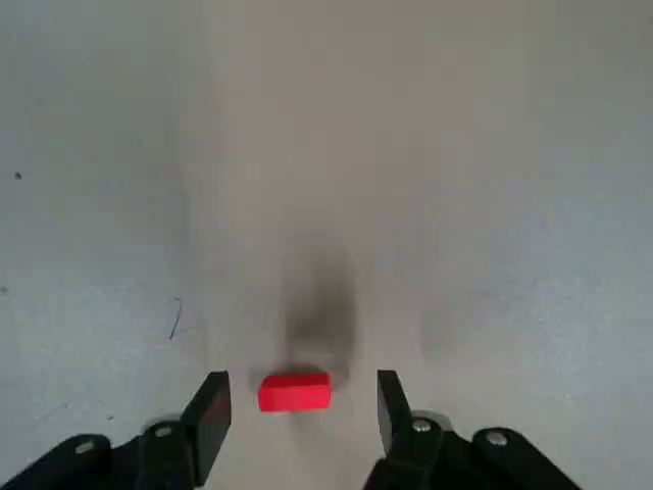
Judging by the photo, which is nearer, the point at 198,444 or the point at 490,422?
the point at 198,444

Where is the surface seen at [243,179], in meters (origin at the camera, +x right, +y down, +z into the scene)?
(-0.037, -0.030, 0.174)

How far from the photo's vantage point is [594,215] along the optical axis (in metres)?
0.16

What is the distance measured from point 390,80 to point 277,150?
0.06 meters

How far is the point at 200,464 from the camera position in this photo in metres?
0.11

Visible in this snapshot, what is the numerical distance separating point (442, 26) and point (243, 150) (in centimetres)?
9.7

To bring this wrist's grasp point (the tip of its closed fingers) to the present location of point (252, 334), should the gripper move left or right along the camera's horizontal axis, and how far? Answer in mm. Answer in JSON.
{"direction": "left", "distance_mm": 26}

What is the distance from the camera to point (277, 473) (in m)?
0.19

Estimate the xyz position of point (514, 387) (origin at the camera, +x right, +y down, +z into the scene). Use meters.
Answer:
(0.083, 0.062, 0.174)

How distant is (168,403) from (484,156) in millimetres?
182

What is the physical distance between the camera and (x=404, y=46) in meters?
0.16

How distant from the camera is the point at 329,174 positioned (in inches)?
6.73

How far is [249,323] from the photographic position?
181 millimetres

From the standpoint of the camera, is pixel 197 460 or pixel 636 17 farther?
pixel 636 17

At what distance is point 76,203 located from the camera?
0.18 meters

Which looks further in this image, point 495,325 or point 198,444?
point 495,325

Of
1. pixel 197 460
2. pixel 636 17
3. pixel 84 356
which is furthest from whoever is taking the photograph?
pixel 84 356

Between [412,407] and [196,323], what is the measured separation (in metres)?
0.11

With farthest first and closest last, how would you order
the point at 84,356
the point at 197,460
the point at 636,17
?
1. the point at 84,356
2. the point at 636,17
3. the point at 197,460

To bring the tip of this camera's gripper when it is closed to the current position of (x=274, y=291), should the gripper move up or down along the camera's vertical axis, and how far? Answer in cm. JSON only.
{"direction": "up", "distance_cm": 3.4}

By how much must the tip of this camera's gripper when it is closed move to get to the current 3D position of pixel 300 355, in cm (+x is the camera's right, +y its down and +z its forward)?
(-0.4, -0.5, 2.5)

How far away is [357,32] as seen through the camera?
16.1 cm

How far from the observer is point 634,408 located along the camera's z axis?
16.9 centimetres

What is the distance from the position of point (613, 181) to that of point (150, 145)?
0.647 feet

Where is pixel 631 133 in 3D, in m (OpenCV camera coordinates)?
(0.122, -0.046, 0.158)

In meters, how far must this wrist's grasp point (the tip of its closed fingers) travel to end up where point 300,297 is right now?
0.04

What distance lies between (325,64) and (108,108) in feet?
0.32
